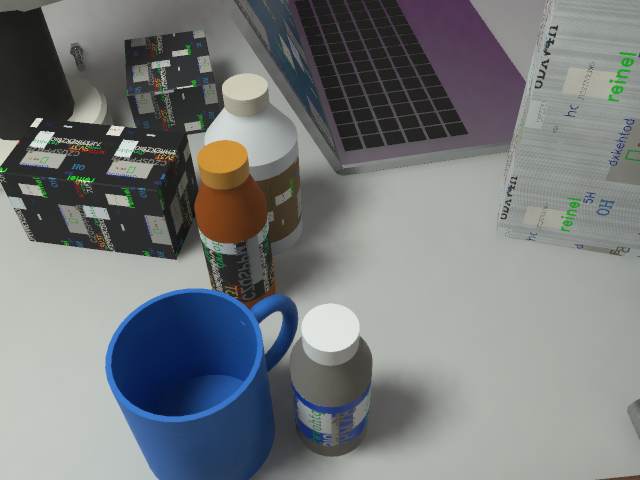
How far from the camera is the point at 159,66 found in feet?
1.966

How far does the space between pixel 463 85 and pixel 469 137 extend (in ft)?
0.256

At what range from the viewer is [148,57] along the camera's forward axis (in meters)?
0.609

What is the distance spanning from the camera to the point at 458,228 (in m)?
0.530

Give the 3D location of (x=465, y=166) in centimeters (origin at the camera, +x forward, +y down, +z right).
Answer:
(57.9, -6.4, 12.6)

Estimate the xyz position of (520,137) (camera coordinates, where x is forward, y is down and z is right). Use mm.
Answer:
(458, -70, 137)

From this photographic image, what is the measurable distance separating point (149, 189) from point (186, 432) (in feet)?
0.624

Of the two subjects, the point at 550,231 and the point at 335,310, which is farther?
the point at 550,231

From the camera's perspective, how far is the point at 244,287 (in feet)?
1.491

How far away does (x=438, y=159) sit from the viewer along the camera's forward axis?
0.579m

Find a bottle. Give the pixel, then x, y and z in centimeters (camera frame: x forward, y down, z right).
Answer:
(331,381), at (34.8, 7.4, 0.6)

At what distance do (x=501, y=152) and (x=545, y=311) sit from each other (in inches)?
6.74

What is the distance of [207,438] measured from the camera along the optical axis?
0.340m

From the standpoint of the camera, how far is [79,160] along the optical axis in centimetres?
48.1

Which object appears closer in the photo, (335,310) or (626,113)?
(335,310)

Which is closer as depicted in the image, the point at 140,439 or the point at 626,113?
the point at 140,439

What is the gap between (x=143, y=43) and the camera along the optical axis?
2.052ft

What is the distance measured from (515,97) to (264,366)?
396 mm
